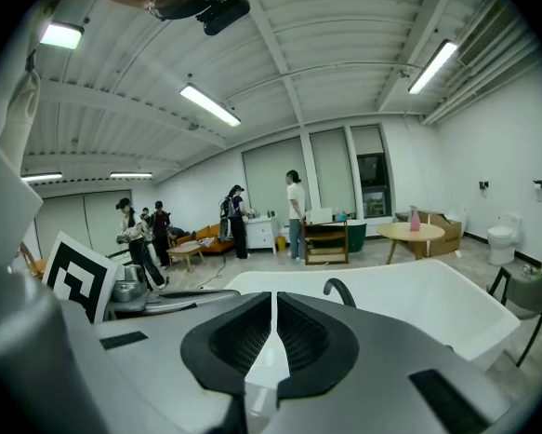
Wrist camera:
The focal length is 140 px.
<question>Please report how much more distance separates the camera from the surface at 278,246 than from the surface at 304,232.
(A) 390 cm (B) 827 cm (C) 87 cm (D) 184 cm</question>
<answer>C</answer>
<question>Pick the farther one: the surface at 180,209 or the surface at 337,258.
(A) the surface at 180,209 (B) the surface at 337,258</question>
<answer>A</answer>
<question>depth from camera for the surface at 398,193
(A) 231 cm (B) 352 cm</question>
<answer>A</answer>
<question>Depth estimate for the surface at 210,164, please.
(A) 173 cm (B) 363 cm</question>
<answer>B</answer>
